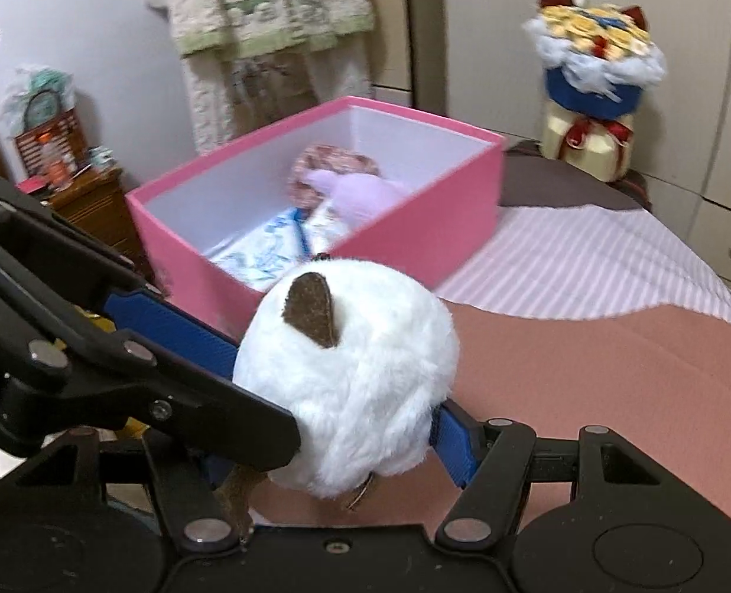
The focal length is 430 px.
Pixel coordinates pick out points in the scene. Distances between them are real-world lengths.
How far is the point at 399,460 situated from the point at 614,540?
7.9 cm

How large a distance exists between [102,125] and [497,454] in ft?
5.43

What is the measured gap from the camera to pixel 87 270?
13.2 cm

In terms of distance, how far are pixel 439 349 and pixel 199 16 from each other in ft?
3.37

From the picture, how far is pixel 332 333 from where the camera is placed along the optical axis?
0.371 ft

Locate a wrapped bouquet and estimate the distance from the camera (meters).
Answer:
(597, 82), 0.613 meters

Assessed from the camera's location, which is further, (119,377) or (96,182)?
(96,182)

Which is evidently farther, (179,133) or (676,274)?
(179,133)

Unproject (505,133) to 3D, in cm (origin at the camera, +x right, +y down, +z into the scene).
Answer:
(36.8, -42.2, 105.5)

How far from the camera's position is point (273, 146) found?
438mm

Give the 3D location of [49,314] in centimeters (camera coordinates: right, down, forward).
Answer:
(-5.8, 0.3, 6.6)

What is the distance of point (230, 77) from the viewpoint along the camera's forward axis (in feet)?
3.42

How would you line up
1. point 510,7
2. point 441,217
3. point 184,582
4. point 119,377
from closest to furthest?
point 184,582 < point 119,377 < point 441,217 < point 510,7

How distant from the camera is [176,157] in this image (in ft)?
5.19

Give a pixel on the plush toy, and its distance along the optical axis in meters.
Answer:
(354, 359), 0.113 meters

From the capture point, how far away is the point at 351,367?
0.11 m

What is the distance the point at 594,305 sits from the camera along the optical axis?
36.8cm

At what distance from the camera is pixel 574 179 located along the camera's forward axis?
564 millimetres

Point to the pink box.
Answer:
(454, 195)
